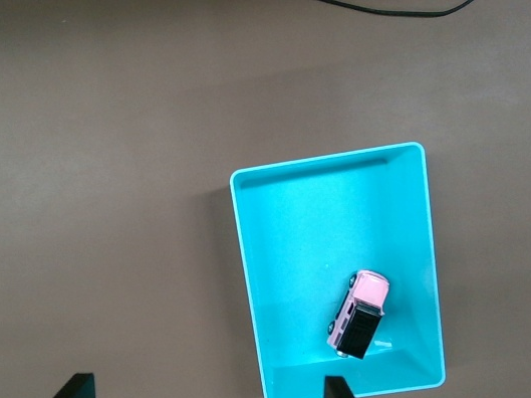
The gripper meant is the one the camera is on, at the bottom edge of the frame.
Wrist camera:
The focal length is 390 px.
1. fingertips to the pink jeep toy under 740 mm?
yes
2. fingertips to the turquoise bin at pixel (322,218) under 980 mm?
yes
